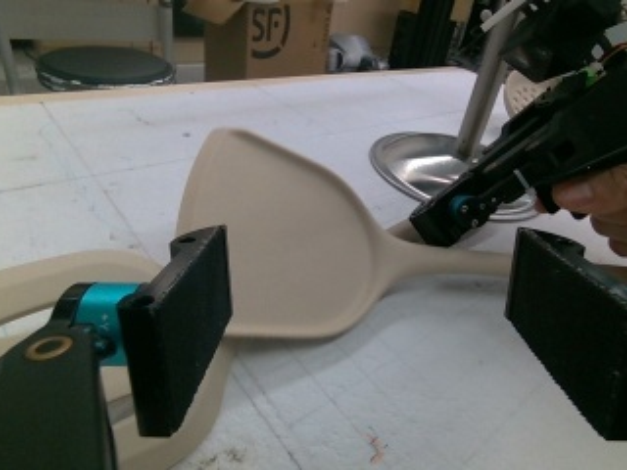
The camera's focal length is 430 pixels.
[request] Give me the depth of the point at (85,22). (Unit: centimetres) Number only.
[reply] 163.2
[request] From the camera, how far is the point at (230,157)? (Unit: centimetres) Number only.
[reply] 19.5
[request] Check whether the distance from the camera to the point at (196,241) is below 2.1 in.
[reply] nope
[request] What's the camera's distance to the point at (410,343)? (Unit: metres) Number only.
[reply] 0.193
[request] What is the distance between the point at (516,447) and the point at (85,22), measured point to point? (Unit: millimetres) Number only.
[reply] 1966
